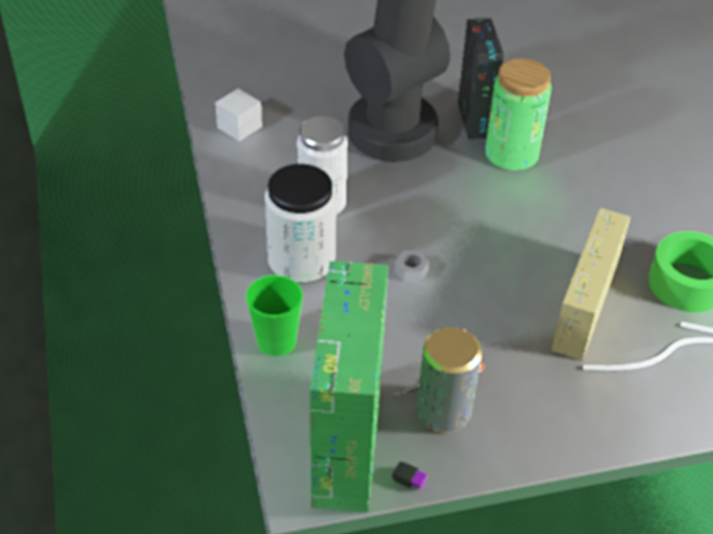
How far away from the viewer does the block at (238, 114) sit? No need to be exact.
1.7 m.

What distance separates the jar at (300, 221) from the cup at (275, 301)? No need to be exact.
0.1 m.

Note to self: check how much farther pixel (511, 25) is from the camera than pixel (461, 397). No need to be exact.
0.6 m.

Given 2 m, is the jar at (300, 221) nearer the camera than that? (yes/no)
Yes.

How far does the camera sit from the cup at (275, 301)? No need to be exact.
1.4 m.

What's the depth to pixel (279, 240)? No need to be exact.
1.4 m.

